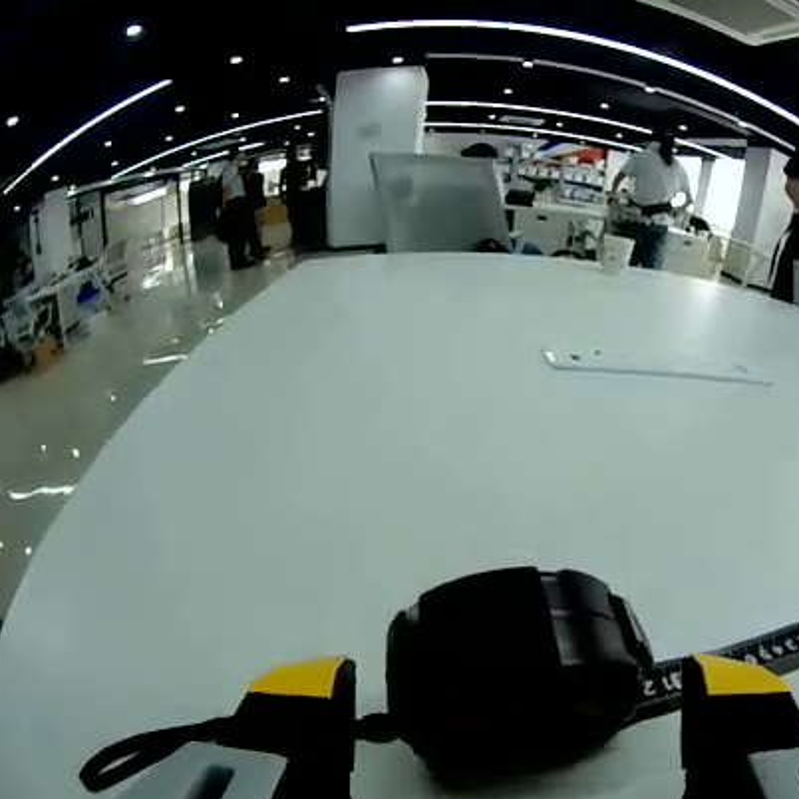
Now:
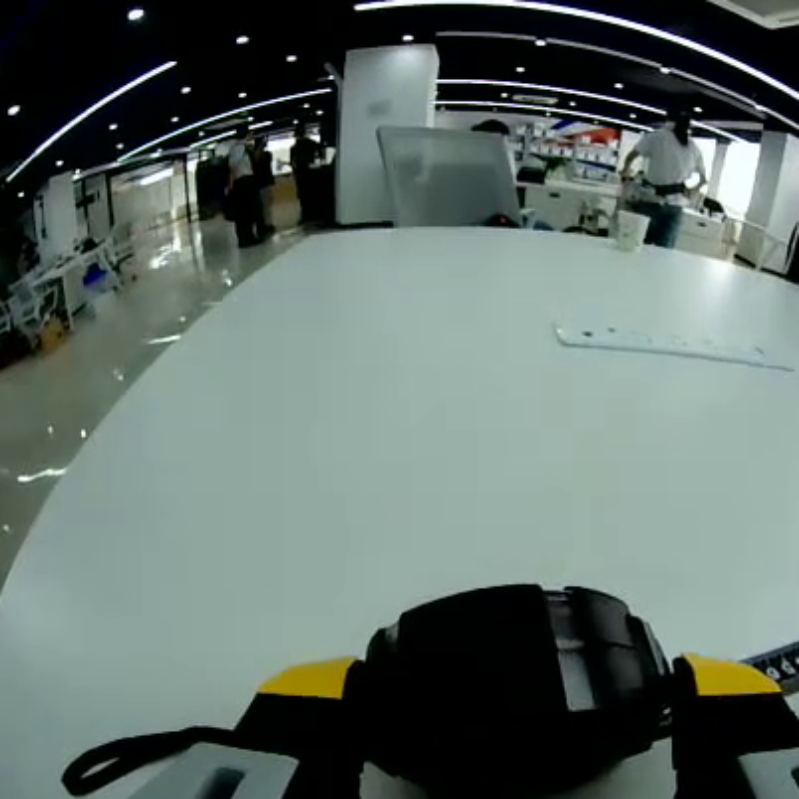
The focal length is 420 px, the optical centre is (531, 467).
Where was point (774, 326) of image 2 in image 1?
[758, 344]
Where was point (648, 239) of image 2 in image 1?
[634, 261]
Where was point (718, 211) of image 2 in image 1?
[704, 229]
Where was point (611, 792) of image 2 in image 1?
[606, 761]
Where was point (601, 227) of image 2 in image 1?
[588, 249]
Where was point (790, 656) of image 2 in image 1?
[766, 644]
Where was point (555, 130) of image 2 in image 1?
[542, 151]
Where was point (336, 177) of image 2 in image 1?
[328, 200]
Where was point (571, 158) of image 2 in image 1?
[558, 179]
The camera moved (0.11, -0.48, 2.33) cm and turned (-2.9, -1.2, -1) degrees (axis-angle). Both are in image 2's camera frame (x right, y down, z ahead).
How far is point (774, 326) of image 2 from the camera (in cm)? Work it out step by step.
Same point in image 1: (758, 344)
Lens distortion: too large to triangulate
Estimated depth ~ 55.4 cm
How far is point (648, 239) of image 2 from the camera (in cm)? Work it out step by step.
Same point in image 1: (634, 261)
Lens distortion: too large to triangulate
Estimated depth ~ 255.2 cm
